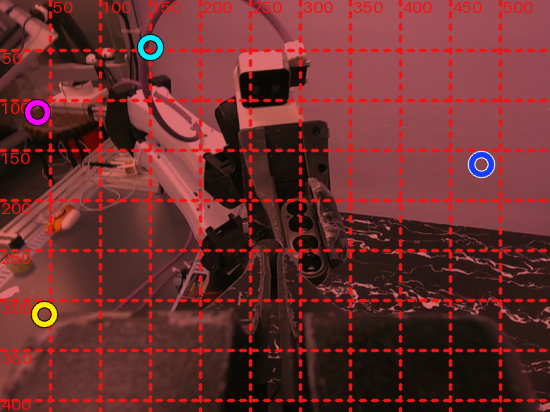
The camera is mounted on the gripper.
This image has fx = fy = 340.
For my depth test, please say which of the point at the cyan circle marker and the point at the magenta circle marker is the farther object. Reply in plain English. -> From the camera's viewpoint, the farther of the point at the cyan circle marker and the point at the magenta circle marker is the point at the magenta circle marker.
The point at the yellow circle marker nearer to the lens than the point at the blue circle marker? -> yes
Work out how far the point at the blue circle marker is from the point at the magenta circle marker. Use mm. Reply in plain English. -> Taking depth into account, the point at the blue circle marker and the point at the magenta circle marker are 1950 mm apart.
